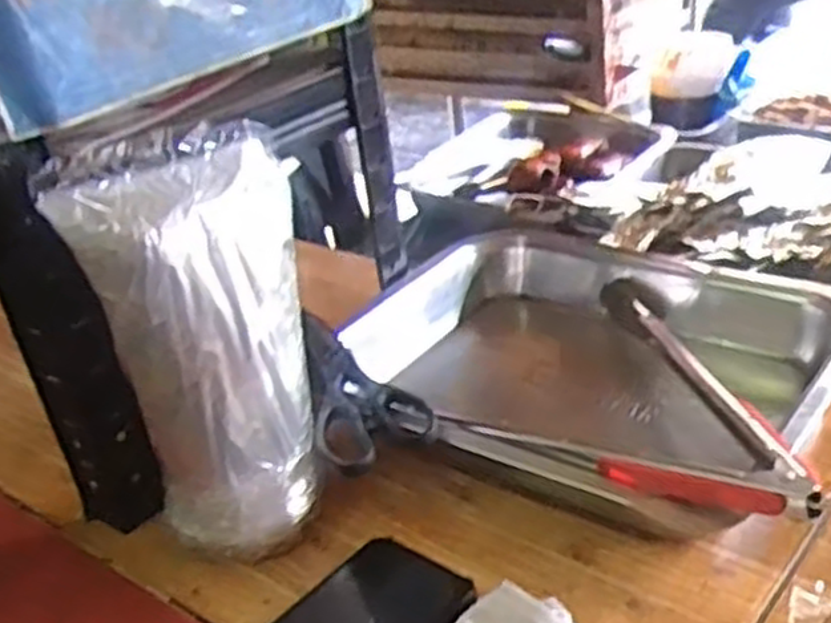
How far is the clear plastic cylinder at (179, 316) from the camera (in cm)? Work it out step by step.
Edge pixels: (148, 155), (300, 531)
Physical size ≈ 22.4 cm
Size in the image = √((300 - 148)² + (531 - 155)²) = 406 px
Focal length ≈ 930 px
Depth = focal length × physical size / size in the image = 930 × 22.4 / 406 = 51.3 cm
